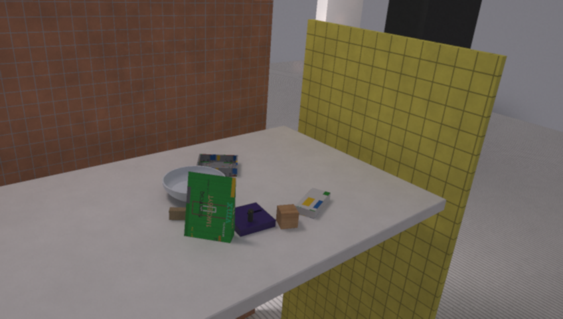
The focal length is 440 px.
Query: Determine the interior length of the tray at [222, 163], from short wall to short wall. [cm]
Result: 8.9 cm
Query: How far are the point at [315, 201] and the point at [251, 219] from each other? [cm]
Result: 15.9 cm
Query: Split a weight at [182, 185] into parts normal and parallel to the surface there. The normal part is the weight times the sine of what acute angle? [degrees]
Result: 89 degrees
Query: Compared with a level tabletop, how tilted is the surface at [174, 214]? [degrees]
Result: 90 degrees
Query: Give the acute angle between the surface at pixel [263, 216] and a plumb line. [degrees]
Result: 90 degrees
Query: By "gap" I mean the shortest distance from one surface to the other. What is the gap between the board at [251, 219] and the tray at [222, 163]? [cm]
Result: 15.3 cm
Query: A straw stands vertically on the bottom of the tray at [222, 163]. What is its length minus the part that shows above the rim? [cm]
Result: 1.9 cm
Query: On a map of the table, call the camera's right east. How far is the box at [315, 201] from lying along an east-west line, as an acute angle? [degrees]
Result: 65 degrees
